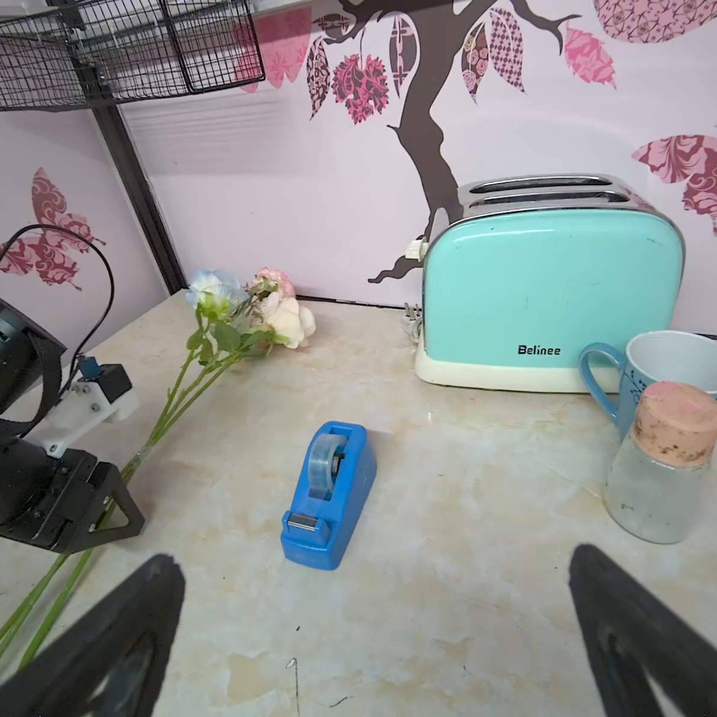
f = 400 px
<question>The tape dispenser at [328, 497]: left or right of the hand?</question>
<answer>Left, no doubt.</answer>
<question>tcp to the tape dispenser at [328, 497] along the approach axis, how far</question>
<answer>203 millimeters.</answer>
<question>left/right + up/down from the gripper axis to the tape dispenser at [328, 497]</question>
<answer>It's 44 millimeters to the left and 188 millimeters down.</answer>
